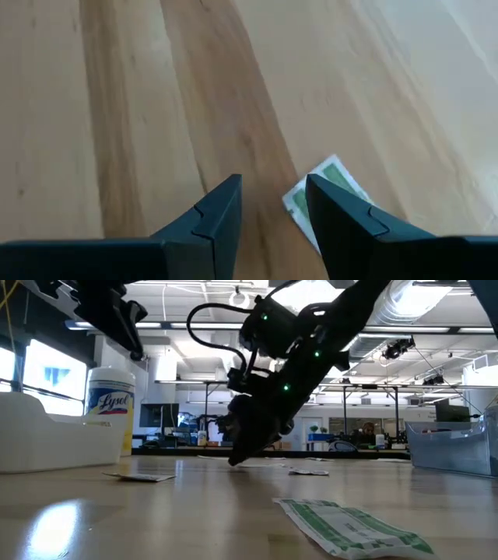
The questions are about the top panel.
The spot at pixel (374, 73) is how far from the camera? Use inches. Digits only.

5.7

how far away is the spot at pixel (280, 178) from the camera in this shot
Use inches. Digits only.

4.7

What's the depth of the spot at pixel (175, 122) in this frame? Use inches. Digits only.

4.9

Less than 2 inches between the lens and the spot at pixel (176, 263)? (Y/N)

Y

